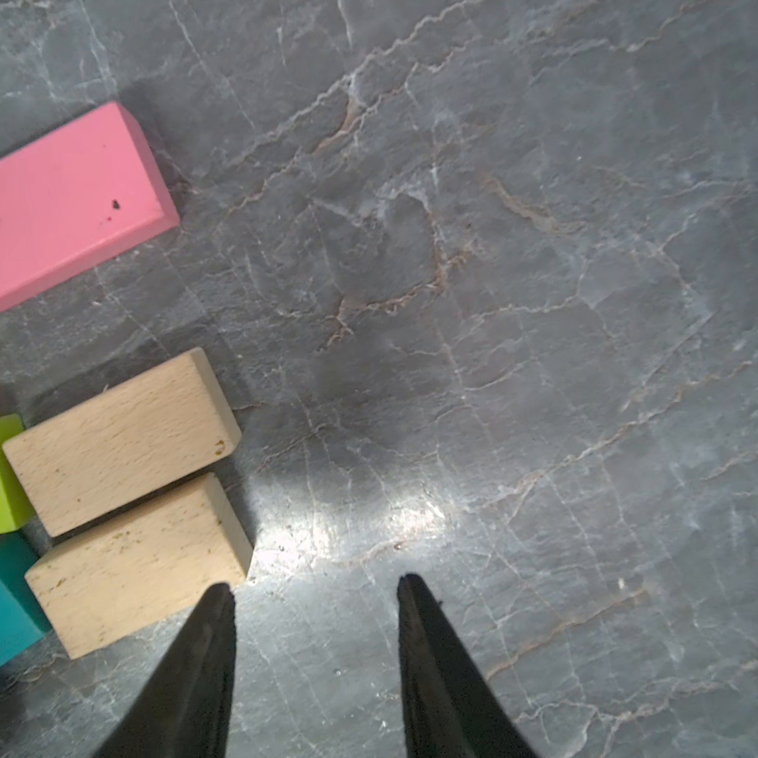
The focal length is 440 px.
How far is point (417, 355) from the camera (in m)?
0.132
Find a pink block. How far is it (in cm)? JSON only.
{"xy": [57, 208], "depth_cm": 11.4}
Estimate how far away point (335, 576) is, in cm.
14.3
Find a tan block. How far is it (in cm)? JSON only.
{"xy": [145, 434], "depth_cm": 12.3}
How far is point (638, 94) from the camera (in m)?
0.121
